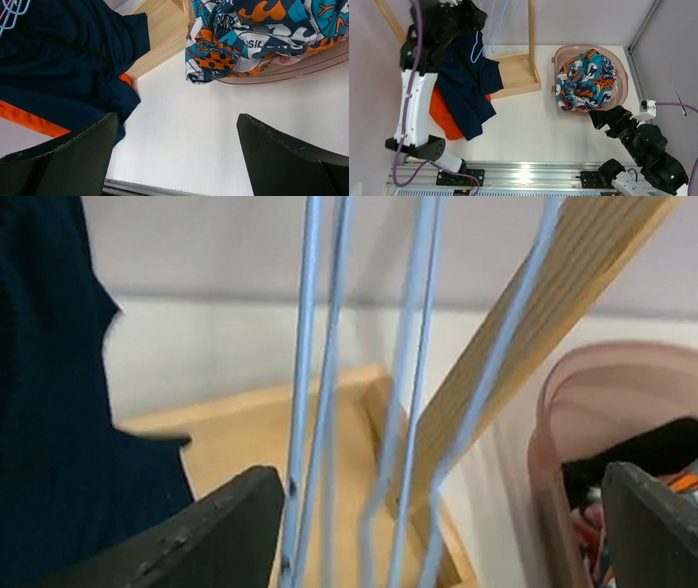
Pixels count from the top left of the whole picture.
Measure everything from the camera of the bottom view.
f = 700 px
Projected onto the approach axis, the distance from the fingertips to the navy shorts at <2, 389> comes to 8.3 centimeters.
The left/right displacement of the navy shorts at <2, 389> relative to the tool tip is 15.6 centimeters to the left.
